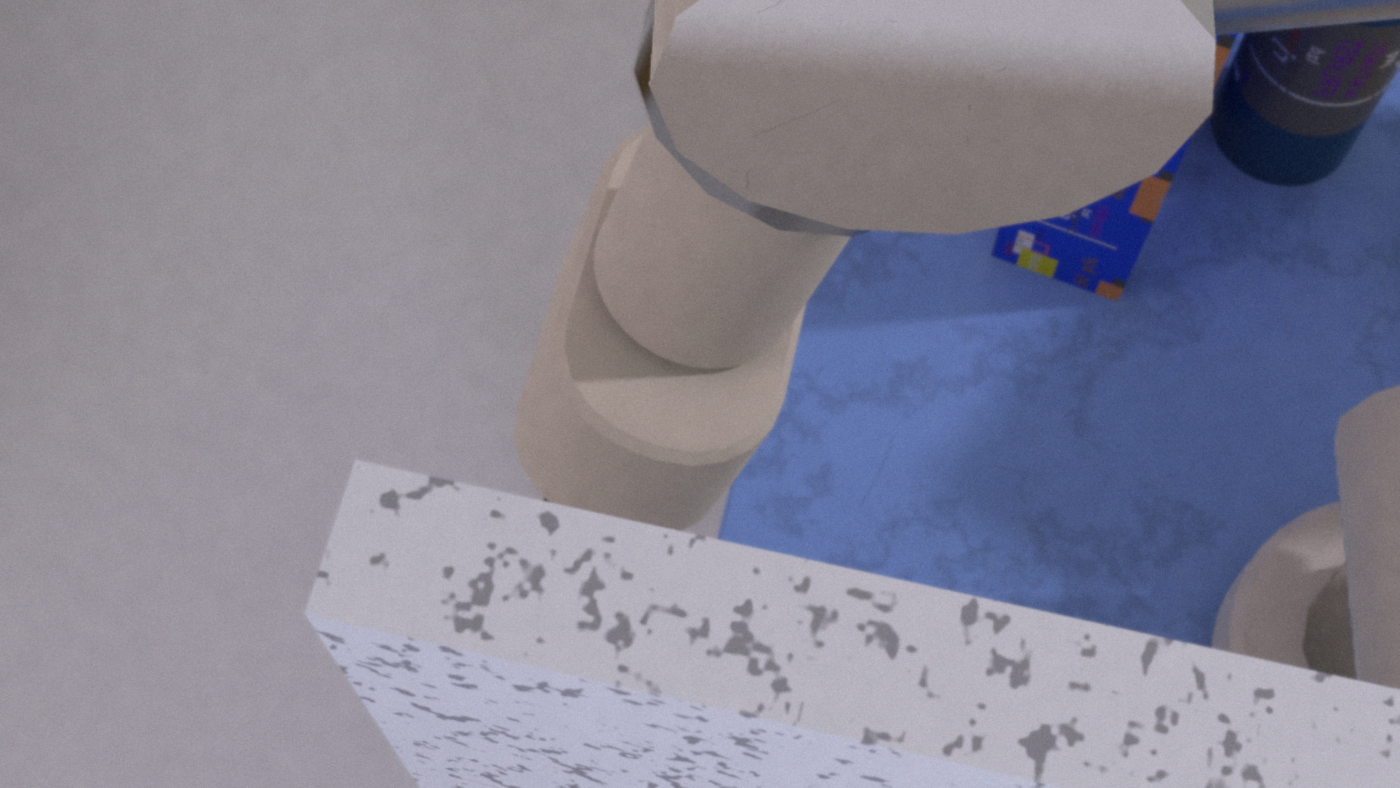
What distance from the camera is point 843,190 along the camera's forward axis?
0.336 meters

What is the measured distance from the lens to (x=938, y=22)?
0.288m

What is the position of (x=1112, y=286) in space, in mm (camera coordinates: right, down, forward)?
(166, -43, 756)

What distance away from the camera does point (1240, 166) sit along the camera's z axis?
0.789m

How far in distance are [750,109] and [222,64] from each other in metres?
1.665

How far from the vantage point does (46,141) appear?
1844 millimetres

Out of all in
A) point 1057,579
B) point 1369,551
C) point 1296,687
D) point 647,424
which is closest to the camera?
point 1296,687

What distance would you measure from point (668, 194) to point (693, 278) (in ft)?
0.072

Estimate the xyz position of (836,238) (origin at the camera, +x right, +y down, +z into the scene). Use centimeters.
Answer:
(2.9, -3.3, 39.9)

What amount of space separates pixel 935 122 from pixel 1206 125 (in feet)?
1.711

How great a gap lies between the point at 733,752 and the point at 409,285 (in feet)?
5.174

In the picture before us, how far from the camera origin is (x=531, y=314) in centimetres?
176.6

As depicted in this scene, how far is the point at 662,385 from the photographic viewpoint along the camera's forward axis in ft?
1.441

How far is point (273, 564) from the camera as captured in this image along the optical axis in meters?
1.667

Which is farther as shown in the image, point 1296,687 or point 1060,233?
point 1060,233

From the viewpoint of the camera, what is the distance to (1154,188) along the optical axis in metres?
0.685

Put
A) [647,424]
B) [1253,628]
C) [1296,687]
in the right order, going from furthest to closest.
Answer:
[1253,628]
[647,424]
[1296,687]

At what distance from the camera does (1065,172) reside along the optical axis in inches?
12.86

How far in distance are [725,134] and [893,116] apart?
0.095 feet

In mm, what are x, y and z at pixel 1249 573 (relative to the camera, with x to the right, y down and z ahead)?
(201, 66, 685)

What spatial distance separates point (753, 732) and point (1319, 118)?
1.931ft

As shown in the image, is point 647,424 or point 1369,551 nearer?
point 647,424
